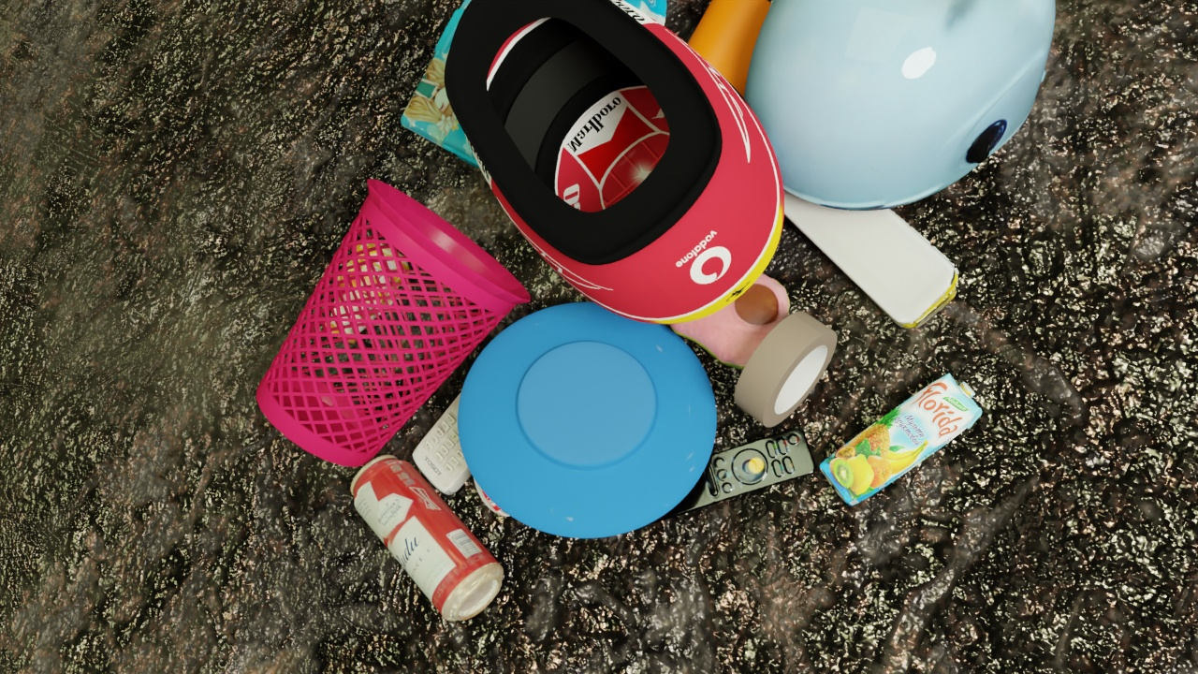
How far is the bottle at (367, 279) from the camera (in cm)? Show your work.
Edges: (366, 243), (366, 333)
Actual span ≈ 9.5 cm
Span in pixels = 333 − 243 = 90 px
Focal length ≈ 860 px
Distance = focal length × actual span ÷ span in pixels = 860 × 9.5 ÷ 90 = 90.8 cm
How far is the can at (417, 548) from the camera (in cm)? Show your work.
Edges: (364, 465), (486, 607)
Actual span ≈ 17.5 cm
Span in pixels = √((486 − 364)² + (607 − 465)²) = 187 px
Distance = focal length × actual span ÷ span in pixels = 860 × 17.5 ÷ 187 = 80.5 cm
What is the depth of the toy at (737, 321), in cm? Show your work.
Edges: (687, 339), (783, 287)
Actual span ≈ 9.5 cm
Span in pixels = √((783 − 687)² + (339 − 287)²) = 109 px
Distance = focal length × actual span ÷ span in pixels = 860 × 9.5 ÷ 109 = 75.0 cm
